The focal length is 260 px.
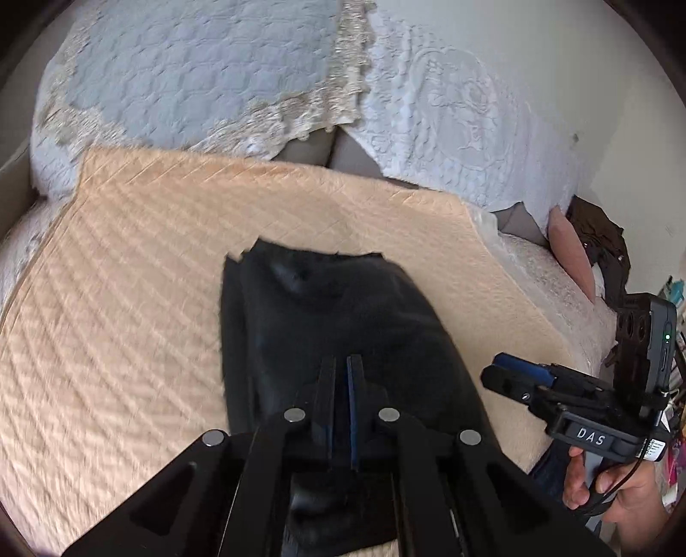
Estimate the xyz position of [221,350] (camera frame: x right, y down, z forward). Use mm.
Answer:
(-99, 49, 204)

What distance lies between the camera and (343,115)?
46.0cm

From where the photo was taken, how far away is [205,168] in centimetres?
39.1

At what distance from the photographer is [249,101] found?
360mm

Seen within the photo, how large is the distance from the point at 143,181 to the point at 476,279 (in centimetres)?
62.5

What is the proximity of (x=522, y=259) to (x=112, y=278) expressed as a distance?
93.1cm

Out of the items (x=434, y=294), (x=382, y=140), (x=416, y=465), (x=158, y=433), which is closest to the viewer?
(x=416, y=465)

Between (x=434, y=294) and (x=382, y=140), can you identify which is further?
(x=382, y=140)

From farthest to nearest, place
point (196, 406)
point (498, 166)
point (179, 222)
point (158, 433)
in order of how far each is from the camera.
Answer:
point (498, 166) → point (179, 222) → point (196, 406) → point (158, 433)

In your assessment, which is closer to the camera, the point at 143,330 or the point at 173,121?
the point at 143,330

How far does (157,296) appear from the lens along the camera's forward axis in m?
0.217

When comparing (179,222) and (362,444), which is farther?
(179,222)

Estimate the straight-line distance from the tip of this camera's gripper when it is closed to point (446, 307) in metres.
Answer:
0.270

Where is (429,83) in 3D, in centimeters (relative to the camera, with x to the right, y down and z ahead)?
(22.3, -51.2, 46.7)

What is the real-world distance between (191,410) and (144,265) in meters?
0.183

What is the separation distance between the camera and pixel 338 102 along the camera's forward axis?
1.445 feet

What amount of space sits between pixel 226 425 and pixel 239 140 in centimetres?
45.5

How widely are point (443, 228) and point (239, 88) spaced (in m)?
0.516

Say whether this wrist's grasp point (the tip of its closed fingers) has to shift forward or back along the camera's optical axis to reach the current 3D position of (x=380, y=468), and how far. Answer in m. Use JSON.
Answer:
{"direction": "back", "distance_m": 0.067}

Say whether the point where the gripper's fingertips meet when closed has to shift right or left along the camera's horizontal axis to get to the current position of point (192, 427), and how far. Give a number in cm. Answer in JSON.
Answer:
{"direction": "left", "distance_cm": 10.2}

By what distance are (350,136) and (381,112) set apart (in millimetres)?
93

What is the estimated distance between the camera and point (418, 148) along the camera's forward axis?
0.545 m

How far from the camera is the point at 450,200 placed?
1.948 feet

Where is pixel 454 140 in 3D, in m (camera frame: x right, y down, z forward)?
(0.303, -0.399, 0.561)

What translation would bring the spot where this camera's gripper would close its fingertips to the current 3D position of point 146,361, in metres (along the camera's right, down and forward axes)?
(-0.157, 0.022, 0.038)

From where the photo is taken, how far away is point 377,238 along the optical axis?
0.437 m

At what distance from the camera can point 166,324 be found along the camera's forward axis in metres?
0.200
